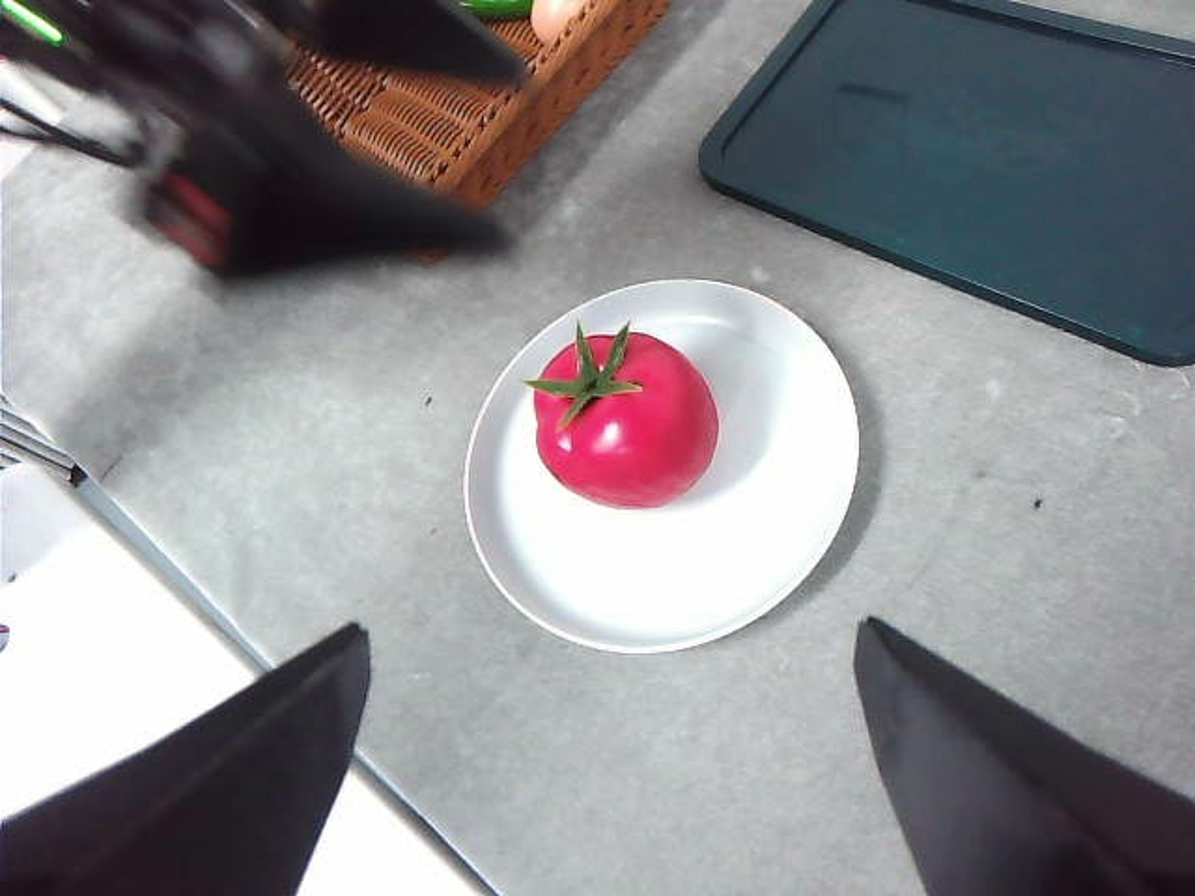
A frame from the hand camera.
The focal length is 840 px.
- Quick check: width of the tomato, in centimetres? Digits only.
= 8.2
- How far apart are the white plate located at (674,577) and the dark tray located at (994,144) in real space, point to point, in centimetres? Digits only.
= 26.3
- Set the gripper width for the white plate: how wide is it, in centimetres? Digits only.
= 18.5
- Depth-wise, the basket or the tomato: which comes first?
= tomato
- Please report the distance between the lens and the white plate. Report lengths in centimetres. Digits only.
= 37.3
- depth of the dark tray
Report lengths in centimetres. Digits only.
= 41.3
